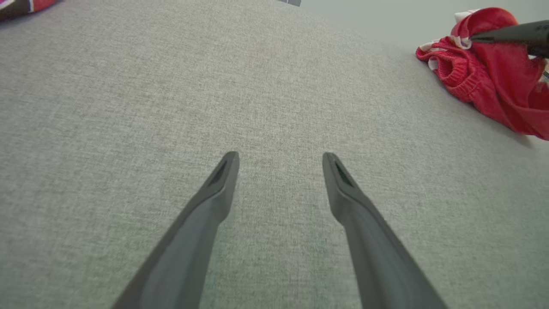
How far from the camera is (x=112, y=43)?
0.157 metres

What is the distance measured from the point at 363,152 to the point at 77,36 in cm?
23.7

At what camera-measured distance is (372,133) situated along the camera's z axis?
0.170 m

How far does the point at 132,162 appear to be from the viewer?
11.2 centimetres

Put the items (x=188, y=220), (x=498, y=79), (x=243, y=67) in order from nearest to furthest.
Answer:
1. (x=188, y=220)
2. (x=243, y=67)
3. (x=498, y=79)

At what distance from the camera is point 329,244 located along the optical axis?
11.6cm

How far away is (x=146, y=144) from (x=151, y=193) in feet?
0.098

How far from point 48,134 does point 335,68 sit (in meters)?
0.228

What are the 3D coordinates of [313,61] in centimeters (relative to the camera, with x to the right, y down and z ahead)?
(4.1, -8.8, 21.2)

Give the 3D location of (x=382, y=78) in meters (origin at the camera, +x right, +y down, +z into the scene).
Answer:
(0.120, -0.076, 0.228)

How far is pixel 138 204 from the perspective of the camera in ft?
0.337

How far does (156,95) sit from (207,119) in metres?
0.039

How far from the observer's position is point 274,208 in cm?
11.8

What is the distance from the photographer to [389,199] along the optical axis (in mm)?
140

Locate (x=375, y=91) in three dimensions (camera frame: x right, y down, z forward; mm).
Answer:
(101, -56, 207)

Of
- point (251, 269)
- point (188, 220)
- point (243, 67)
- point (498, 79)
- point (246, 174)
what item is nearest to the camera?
point (188, 220)

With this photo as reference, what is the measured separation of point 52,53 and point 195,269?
0.184m

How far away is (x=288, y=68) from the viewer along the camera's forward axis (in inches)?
7.59

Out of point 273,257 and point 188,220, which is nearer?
point 188,220

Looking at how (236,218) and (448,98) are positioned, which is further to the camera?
(448,98)

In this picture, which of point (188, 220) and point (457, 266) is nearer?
point (188, 220)

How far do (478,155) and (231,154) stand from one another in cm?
24.0

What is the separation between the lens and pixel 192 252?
0.208 ft
